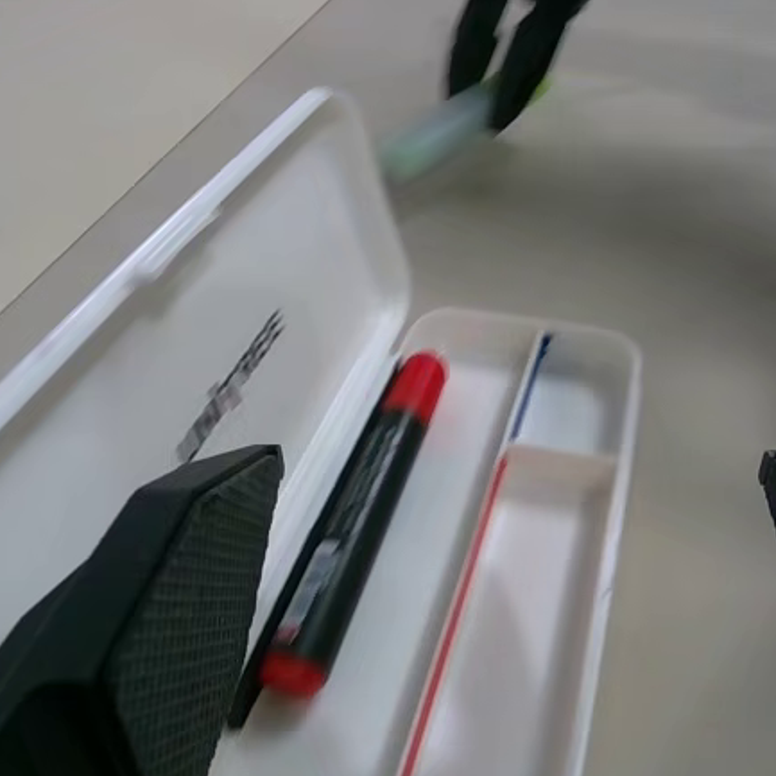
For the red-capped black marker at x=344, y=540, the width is 1.8 centimeters.
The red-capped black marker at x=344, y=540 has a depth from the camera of 19.6 centimeters.
